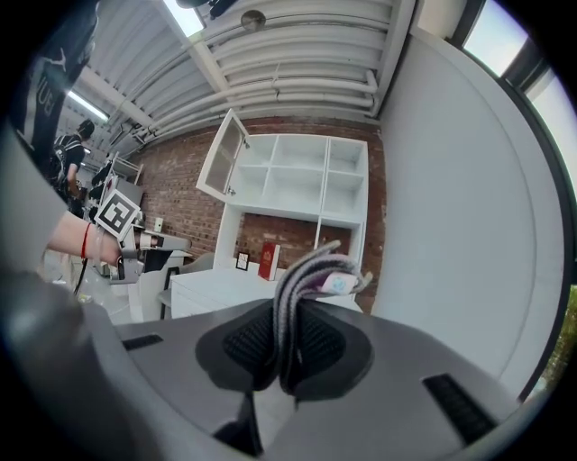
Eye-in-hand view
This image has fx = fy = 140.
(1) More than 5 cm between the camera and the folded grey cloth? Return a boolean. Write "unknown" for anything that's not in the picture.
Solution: true
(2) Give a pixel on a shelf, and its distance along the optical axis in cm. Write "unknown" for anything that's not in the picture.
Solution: (297, 185), 117.0 cm
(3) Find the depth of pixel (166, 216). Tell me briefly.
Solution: I'd estimate 145.2 cm.
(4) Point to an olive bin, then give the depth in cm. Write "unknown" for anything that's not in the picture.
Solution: unknown
